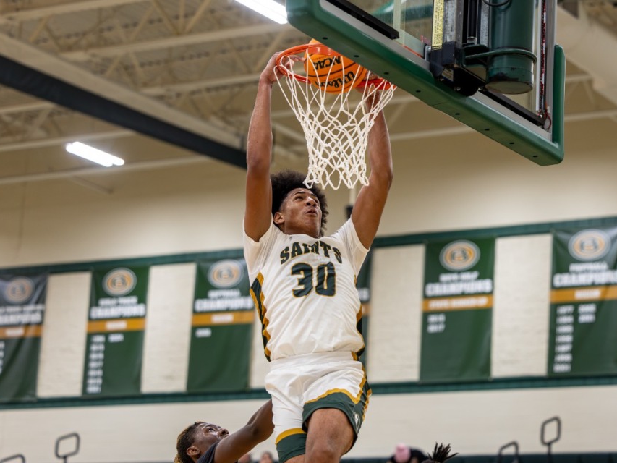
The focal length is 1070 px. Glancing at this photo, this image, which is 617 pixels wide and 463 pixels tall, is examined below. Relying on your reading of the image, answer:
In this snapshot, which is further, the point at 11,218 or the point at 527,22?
the point at 11,218

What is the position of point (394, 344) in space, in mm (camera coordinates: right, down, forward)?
(1424, 1872, 17757)

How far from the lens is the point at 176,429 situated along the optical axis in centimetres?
1927

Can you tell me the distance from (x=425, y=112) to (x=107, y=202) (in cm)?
687

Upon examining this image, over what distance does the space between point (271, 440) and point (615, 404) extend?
5.68 m

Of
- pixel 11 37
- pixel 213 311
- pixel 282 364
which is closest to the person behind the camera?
pixel 282 364

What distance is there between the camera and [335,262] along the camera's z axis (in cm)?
546

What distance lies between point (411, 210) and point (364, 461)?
14.0 feet

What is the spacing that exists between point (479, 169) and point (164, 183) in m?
6.47

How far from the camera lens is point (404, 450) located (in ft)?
48.9

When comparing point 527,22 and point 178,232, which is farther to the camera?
point 178,232

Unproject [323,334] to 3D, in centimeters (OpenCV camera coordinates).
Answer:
(7, 49, 515)

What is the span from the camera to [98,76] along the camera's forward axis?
53.4ft

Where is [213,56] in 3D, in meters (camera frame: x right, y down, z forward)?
(-1.58, -2.92, 17.96)

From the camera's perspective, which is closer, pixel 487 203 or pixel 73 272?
pixel 487 203

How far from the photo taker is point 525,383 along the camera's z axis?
54.1 ft

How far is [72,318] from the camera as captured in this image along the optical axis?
20.9 m

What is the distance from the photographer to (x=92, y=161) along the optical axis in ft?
61.8

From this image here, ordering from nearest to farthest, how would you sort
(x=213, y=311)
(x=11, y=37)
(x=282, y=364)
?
(x=282, y=364), (x=11, y=37), (x=213, y=311)

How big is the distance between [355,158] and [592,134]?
11.6 m

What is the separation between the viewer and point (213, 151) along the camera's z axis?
18276 mm

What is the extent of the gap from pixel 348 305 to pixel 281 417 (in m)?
0.64

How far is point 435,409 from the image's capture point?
17112 millimetres
